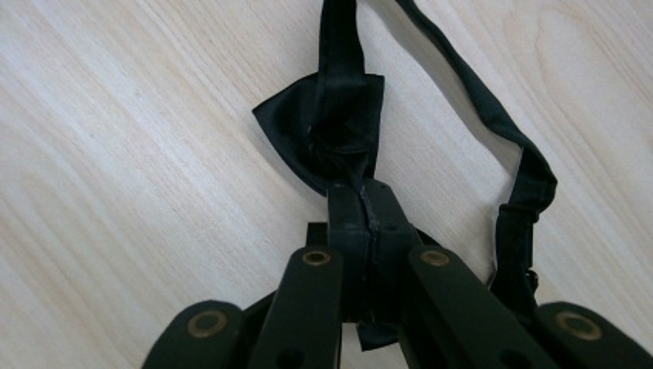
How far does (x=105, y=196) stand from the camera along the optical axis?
124 millimetres

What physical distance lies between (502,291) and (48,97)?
0.176 metres

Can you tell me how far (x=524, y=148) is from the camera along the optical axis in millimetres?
131

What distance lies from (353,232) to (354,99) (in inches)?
1.82

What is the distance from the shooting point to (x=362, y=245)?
0.079m

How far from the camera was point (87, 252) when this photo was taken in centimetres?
12.4

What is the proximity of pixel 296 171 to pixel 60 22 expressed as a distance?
10.6cm

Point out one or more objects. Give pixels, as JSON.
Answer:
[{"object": "black bow tie", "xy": [327, 131]}]

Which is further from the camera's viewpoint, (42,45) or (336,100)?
(42,45)

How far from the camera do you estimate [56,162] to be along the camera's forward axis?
123 millimetres

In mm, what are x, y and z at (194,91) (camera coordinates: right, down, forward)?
(-49, -35, 126)

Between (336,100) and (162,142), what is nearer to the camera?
(336,100)

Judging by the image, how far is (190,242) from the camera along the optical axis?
0.413ft

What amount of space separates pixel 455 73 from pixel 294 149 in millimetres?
73

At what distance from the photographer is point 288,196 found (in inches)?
5.00

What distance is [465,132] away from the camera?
131 mm

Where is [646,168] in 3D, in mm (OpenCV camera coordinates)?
(129, -6, 134)
